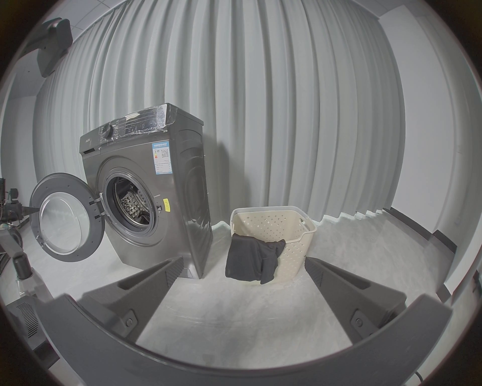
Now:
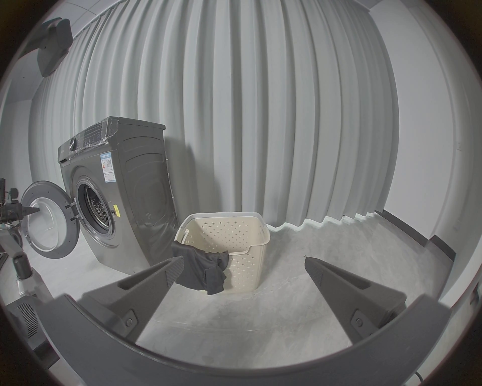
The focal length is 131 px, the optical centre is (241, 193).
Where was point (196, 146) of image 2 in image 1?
[230, 144]
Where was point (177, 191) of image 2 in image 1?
[207, 188]
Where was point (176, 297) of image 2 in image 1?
[221, 291]
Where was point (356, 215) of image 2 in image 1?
[367, 212]
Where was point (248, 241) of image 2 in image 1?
[284, 234]
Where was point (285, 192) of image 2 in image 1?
[309, 190]
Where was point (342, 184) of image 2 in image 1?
[356, 183]
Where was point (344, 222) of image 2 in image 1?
[356, 217]
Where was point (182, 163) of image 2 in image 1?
[214, 161]
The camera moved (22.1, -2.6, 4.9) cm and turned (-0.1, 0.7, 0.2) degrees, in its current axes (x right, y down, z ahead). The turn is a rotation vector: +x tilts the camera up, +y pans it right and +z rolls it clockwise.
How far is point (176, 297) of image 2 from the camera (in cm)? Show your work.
Match in image 1: (221, 291)
Lens distortion: too large to triangulate
Depth: about 52.5 cm
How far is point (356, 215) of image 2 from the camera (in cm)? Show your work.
Match in image 1: (367, 212)
Lens distortion: too large to triangulate
Depth: about 113.4 cm
